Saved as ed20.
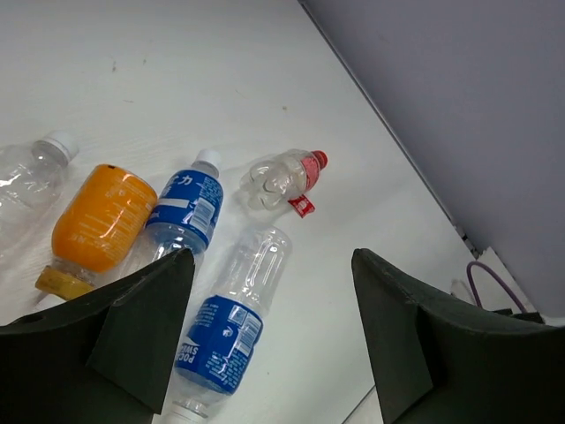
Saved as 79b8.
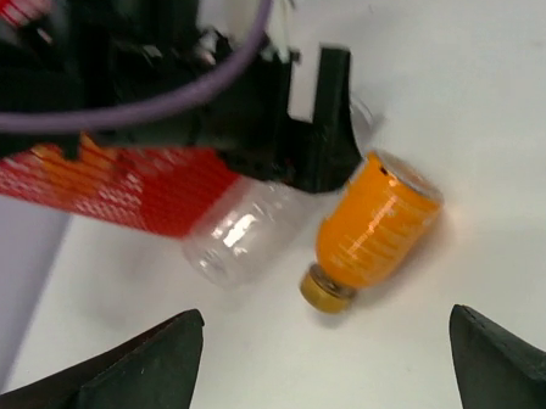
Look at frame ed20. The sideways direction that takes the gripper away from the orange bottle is right.
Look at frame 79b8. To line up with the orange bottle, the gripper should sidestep right.
